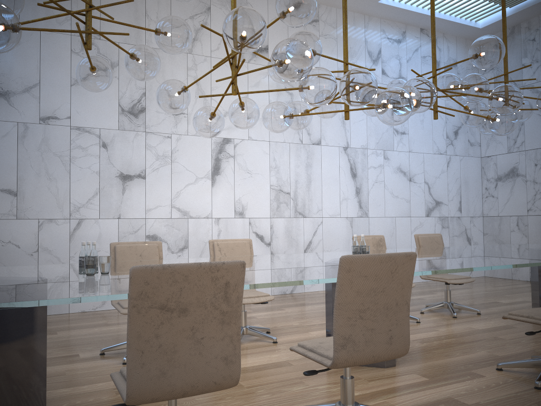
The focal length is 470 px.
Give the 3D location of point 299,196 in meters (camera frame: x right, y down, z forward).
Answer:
(0.48, -0.10, 7.87)

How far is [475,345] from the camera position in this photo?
4.34m

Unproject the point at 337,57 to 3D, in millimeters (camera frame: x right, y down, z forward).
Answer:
(1202, -2597, 8360)

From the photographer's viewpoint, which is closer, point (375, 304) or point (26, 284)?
point (375, 304)

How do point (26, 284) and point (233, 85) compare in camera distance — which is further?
point (233, 85)

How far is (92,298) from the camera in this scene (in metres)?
2.10

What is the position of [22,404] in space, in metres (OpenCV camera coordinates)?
(-1.44, 1.17, 2.72)

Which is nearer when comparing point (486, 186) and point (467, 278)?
point (467, 278)

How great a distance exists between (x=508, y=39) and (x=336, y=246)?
5.52 meters

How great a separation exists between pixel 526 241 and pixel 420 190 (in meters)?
2.23

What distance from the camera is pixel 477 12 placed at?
350 inches

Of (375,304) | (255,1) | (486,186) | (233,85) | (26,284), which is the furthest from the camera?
(486,186)

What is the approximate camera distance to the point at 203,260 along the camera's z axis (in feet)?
13.5

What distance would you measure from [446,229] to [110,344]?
703 centimetres

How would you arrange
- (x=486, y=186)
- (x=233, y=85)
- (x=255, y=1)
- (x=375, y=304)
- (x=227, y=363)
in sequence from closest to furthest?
1. (x=227, y=363)
2. (x=375, y=304)
3. (x=233, y=85)
4. (x=255, y=1)
5. (x=486, y=186)

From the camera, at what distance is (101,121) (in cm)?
650

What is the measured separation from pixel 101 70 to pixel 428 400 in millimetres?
3344

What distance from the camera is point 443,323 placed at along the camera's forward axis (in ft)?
17.4

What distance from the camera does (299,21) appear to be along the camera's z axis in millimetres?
3138

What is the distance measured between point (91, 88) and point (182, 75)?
351 centimetres

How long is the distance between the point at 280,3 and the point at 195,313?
215cm

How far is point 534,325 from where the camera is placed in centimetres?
516

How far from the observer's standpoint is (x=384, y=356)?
96.3 inches
